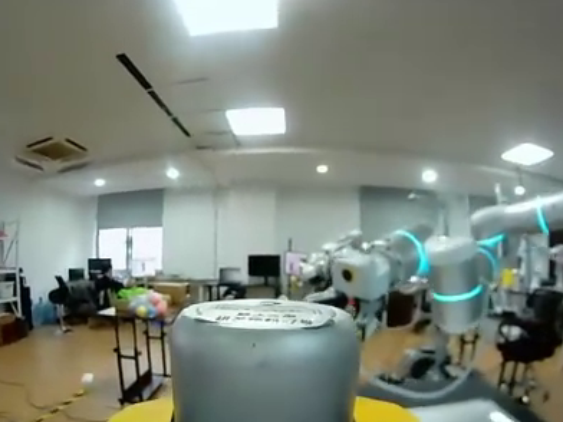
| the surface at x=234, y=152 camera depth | 396.8cm. |
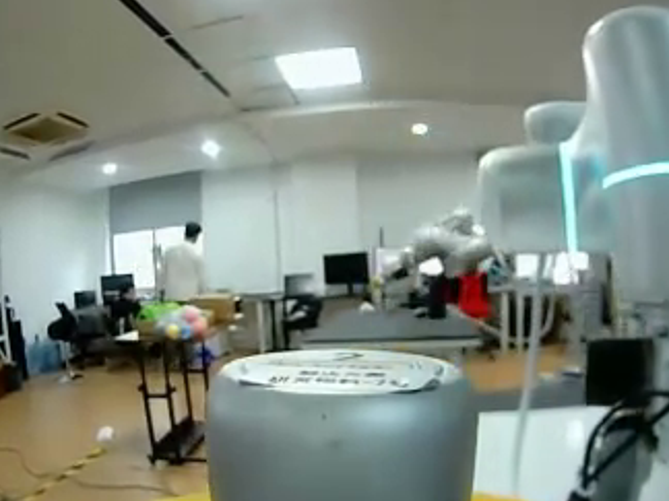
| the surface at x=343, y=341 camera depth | 168.6cm. |
